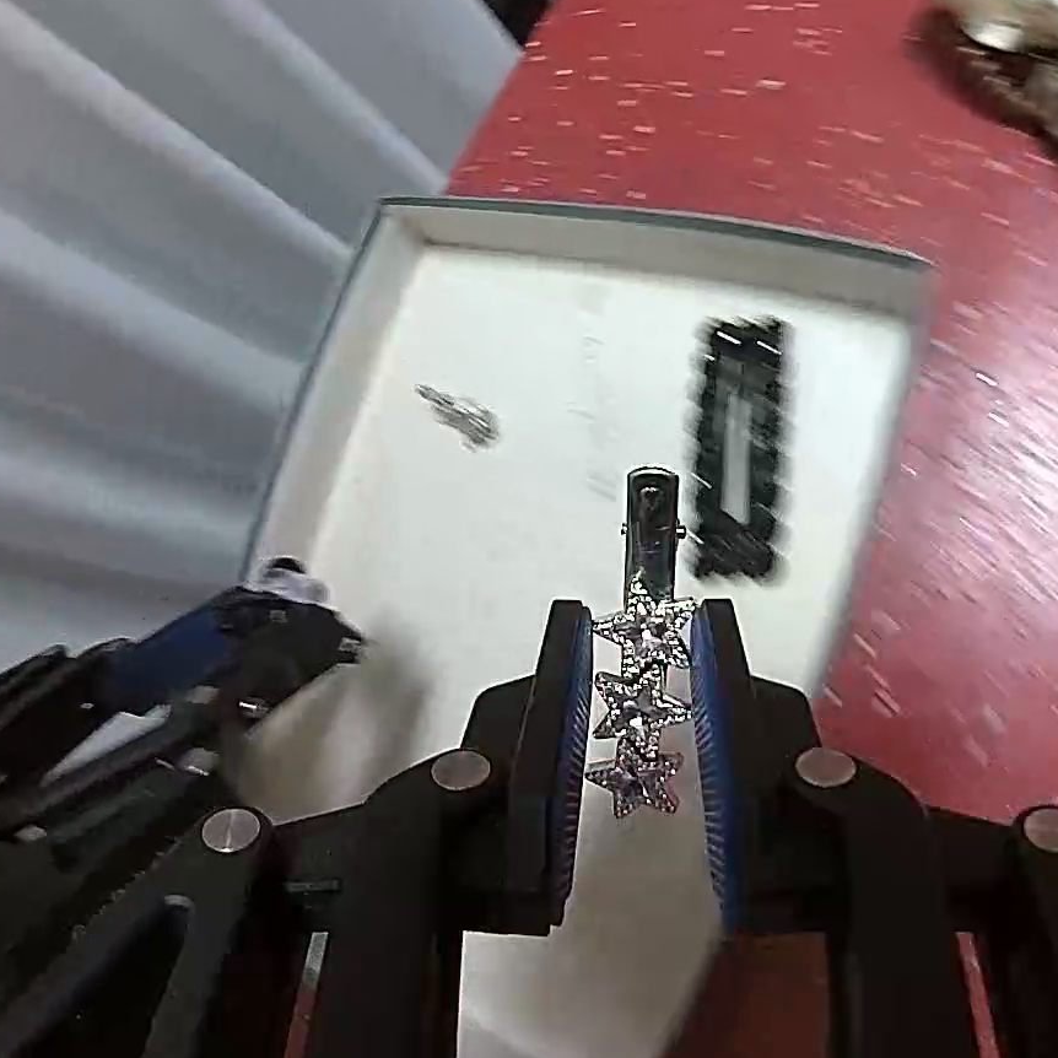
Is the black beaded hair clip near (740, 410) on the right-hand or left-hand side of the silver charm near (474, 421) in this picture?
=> right
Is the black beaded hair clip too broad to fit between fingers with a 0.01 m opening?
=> yes
